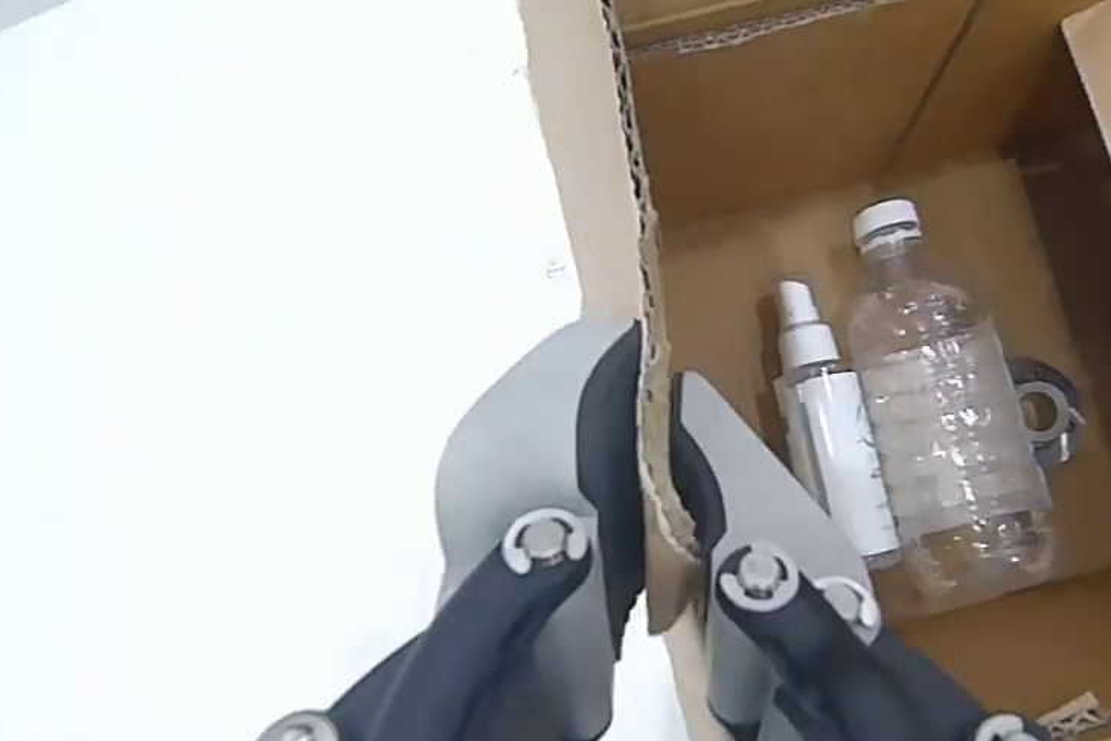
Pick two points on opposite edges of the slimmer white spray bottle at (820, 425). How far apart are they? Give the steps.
Real span ~ 3.7 cm
Edges: (787, 434), (866, 414)
Span in pixels = sqrt((866 - 787)**2 + (434 - 414)**2) = 81 px
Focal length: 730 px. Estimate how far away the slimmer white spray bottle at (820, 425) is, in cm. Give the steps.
Depth = focal length * real span / span in pixels = 730 * 3.7 / 81 = 33.3 cm
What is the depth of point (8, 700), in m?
0.381
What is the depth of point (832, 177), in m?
0.367
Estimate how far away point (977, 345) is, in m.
0.311
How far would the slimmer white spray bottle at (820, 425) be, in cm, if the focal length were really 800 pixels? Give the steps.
Depth = focal length * real span / span in pixels = 800 * 3.7 / 81 = 36.5 cm
